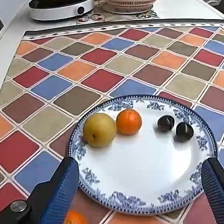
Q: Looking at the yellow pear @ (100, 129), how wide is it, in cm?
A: Somewhere near 4.9 cm.
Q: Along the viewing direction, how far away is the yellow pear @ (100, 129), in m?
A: It's about 0.313 m away.
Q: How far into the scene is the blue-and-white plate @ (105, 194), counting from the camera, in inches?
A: Approximately 10.5 in.
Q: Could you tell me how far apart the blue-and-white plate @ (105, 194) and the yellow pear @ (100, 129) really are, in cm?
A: Best guess: 9.0 cm.
